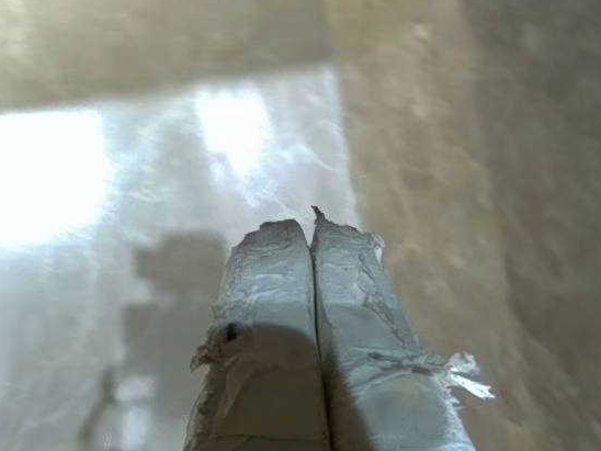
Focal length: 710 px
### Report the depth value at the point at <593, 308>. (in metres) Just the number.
0.369

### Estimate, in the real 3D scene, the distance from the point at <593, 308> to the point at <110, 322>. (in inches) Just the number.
15.0

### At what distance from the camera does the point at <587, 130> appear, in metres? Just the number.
0.354

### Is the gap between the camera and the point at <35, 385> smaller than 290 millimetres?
no

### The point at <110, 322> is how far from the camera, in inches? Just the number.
23.0

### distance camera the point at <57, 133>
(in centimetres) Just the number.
57.2

